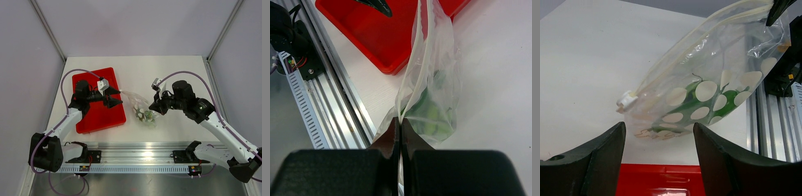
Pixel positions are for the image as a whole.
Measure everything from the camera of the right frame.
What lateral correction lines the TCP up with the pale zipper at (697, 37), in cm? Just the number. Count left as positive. -3.4
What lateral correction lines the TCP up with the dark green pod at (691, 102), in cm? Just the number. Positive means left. -3.7
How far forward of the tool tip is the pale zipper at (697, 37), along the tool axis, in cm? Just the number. 7.4
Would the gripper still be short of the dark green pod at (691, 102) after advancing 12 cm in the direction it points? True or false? False.
